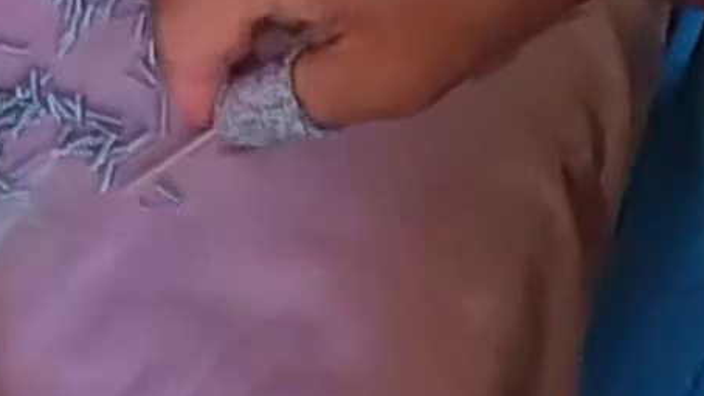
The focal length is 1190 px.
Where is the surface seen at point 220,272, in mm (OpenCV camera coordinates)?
(-33, 19, 303)

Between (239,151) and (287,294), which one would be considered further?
(239,151)

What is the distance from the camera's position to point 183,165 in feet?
1.078

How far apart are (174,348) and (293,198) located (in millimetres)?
56

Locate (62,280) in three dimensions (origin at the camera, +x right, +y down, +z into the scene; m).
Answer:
(-0.074, 0.021, 0.301)

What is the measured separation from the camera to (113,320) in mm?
293

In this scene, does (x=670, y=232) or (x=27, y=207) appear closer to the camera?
(x=27, y=207)

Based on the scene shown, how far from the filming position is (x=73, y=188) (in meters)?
0.324

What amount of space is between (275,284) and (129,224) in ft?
0.149

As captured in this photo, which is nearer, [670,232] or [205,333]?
[205,333]

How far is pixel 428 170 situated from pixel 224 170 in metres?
0.056

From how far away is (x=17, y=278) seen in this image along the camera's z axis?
301 mm

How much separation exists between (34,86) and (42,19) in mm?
38

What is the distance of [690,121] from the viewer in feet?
1.891

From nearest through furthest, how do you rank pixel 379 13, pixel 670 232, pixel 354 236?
1. pixel 379 13
2. pixel 354 236
3. pixel 670 232

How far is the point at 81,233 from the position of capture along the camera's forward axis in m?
0.313

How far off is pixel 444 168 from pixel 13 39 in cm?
14.3

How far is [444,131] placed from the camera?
0.333 metres

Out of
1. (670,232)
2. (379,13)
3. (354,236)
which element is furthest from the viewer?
(670,232)

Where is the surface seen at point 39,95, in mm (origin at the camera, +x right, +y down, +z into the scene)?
(-91, -30, 344)

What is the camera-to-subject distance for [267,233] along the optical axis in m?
0.312

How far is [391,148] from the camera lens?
1.075 ft

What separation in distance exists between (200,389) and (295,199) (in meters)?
0.063
